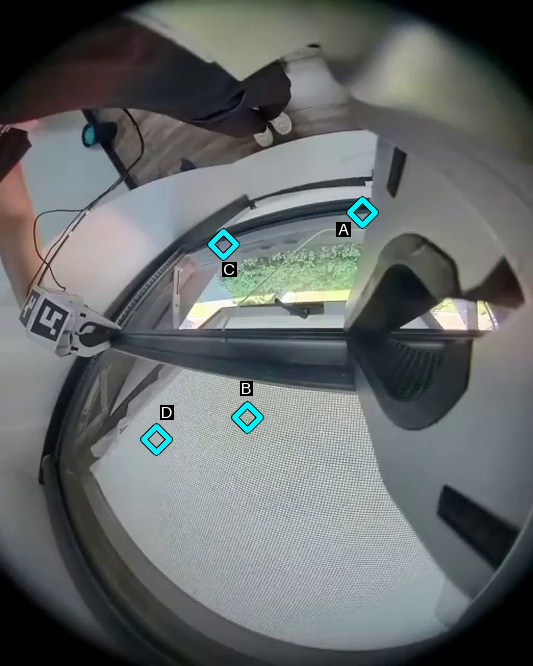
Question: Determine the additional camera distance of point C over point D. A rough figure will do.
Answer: 19 cm

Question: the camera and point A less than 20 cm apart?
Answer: no

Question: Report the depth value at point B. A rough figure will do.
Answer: 29 cm

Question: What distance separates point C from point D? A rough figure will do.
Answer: 57 cm

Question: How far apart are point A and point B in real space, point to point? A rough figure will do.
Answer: 52 cm

